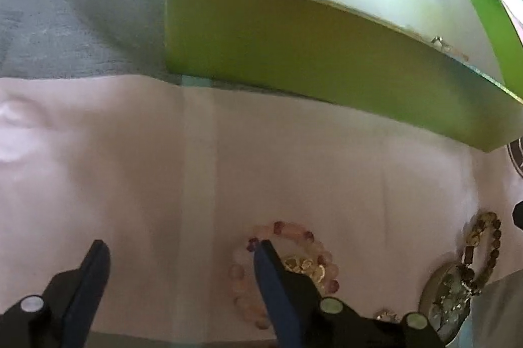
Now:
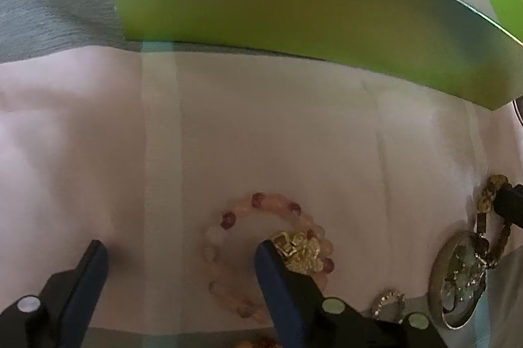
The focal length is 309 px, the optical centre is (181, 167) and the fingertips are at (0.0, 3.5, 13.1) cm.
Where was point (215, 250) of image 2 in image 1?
[241, 270]
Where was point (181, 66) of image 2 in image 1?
[218, 102]
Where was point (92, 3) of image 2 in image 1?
[135, 31]
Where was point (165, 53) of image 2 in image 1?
[204, 89]
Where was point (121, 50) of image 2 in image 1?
[163, 82]
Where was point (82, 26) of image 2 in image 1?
[126, 55]
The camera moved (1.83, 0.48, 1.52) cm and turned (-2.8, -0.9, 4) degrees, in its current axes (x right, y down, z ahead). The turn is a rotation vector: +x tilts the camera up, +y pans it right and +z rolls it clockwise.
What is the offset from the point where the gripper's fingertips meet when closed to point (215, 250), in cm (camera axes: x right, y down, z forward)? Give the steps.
Same point in image 1: (241, 270)
Lens distortion: small
With the camera's turn undone = (241, 270) rotated by (2.8, 0.9, -4) degrees = (252, 249)
Parallax in x = 252 - 215 = 37 px
Pixels from centre = 252 - 181 = 71 px
Depth = (focal length * move right - pixels from centre * move ahead) / parallax = (309 * 1.83 - 71 * 1.52) / 37 = (565.47 - 107.92) / 37 = 457.55 / 37 = 12.4 cm
Right of the camera = (x - centre x) * depth / focal length = (215 - 181) * 12.4 / 309 = 1.4 cm
Down from the camera = (y - centre y) * depth / focal length = (250 - 167) * 12.4 / 309 = 3.3 cm
Offset = (right, down, depth) - fingertips = (1.4, 3.3, 12.4) - (0.0, 3.5, 13.1) = (1.4, -0.2, -0.7) cm
Between the fingers? yes
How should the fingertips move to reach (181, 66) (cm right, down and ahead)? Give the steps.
Same point in image 1: (218, 102)
Lens distortion: small
With the camera's turn undone = (218, 102) rotated by (2.8, 0.9, -4) degrees = (218, 83)
Parallax in x = 218 - 181 = 37 px
Pixels from centre = 218 - 181 = 37 px
Depth = (focal length * move right - pixels from centre * move ahead) / parallax = (309 * 1.83 - 37 * 1.52) / 37 = (565.47 - 56.24) / 37 = 509.23 / 37 = 13.8 cm
Right of the camera ~ 0.0 cm
Down from the camera ~ -4.7 cm
Offset = (right, down, depth) - fingertips = (0.0, -4.7, 13.8) - (0.0, 3.5, 13.1) = (0.0, -8.2, 0.7) cm
Between the fingers? no
